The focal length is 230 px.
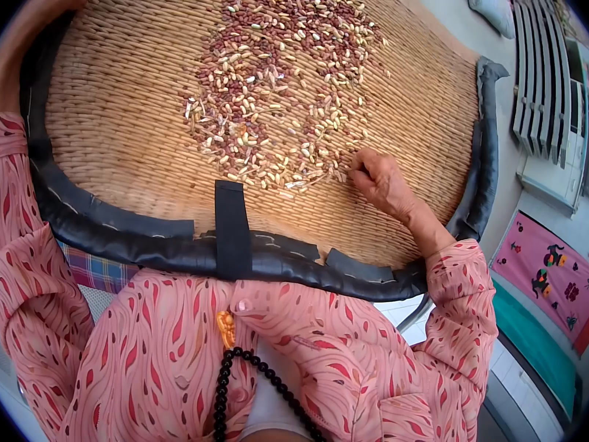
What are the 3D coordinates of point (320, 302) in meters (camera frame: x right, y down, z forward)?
(0.023, 0.072, 0.192)

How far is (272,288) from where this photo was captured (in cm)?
19.0

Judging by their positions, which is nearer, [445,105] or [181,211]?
[181,211]

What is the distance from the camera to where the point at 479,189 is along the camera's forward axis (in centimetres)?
29.6

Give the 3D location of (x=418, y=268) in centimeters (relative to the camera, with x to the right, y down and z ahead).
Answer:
(19.8, 7.6, 31.9)

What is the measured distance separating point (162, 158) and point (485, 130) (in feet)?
1.76

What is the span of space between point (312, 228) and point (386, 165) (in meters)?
0.15

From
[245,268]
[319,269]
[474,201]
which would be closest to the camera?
[245,268]

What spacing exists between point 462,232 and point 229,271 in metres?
0.35

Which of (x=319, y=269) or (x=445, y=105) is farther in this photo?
(x=445, y=105)

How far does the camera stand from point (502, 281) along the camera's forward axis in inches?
60.86

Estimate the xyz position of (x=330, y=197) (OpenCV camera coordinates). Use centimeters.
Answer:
(5.8, -3.9, 36.6)

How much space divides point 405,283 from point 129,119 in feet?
1.41

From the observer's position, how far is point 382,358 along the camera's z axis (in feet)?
0.47

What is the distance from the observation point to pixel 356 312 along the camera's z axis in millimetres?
195

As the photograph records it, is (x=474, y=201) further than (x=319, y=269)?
Yes

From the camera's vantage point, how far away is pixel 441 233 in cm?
25.9

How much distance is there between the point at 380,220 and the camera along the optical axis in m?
0.38

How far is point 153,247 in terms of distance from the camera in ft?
0.53

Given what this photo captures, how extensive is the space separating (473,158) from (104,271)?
2.725 feet

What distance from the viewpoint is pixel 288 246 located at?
0.808 feet

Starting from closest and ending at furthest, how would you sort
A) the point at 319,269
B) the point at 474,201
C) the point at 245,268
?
1. the point at 245,268
2. the point at 319,269
3. the point at 474,201

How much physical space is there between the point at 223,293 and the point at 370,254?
265 millimetres
